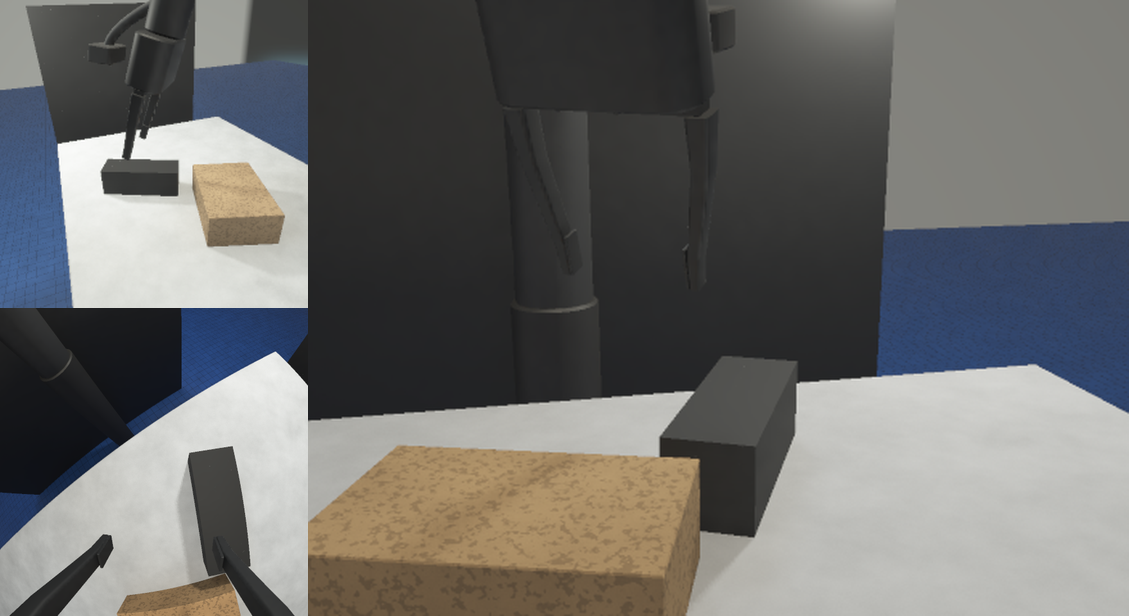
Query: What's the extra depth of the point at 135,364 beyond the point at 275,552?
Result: 39.2 cm
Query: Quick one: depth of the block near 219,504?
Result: 18.6 cm
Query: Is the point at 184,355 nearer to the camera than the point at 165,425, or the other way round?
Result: the point at 165,425
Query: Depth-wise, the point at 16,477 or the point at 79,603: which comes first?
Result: the point at 79,603
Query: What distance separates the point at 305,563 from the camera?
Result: 19.0 cm
